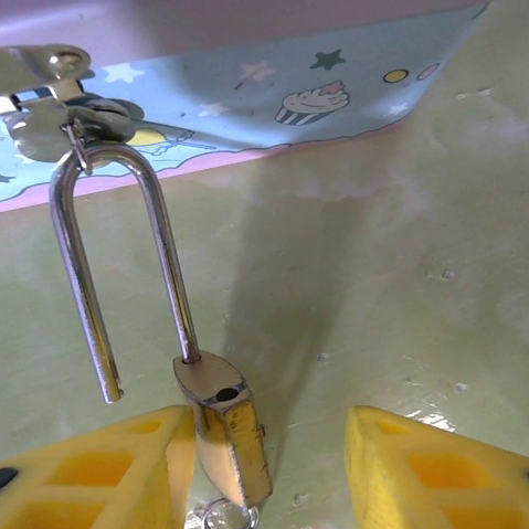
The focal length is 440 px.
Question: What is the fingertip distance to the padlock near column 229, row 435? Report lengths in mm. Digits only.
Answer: 12

